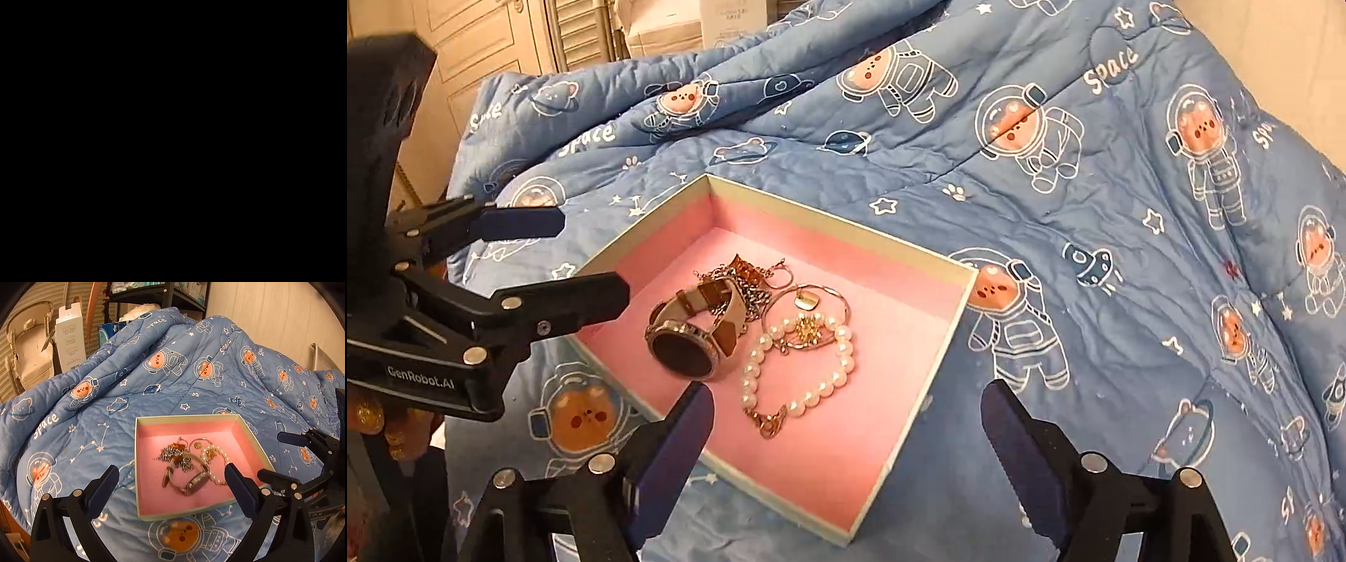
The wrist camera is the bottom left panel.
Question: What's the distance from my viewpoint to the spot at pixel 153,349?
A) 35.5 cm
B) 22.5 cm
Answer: A) 35.5 cm

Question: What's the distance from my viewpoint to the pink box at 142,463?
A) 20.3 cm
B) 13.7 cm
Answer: A) 20.3 cm

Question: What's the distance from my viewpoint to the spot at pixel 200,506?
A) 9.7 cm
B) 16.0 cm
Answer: B) 16.0 cm

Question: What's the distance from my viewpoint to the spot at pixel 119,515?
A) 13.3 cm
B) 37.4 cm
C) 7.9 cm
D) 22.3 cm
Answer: A) 13.3 cm

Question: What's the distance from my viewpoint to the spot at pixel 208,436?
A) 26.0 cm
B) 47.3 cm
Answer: A) 26.0 cm

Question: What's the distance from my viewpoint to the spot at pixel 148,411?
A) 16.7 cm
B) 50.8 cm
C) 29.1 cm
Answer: C) 29.1 cm

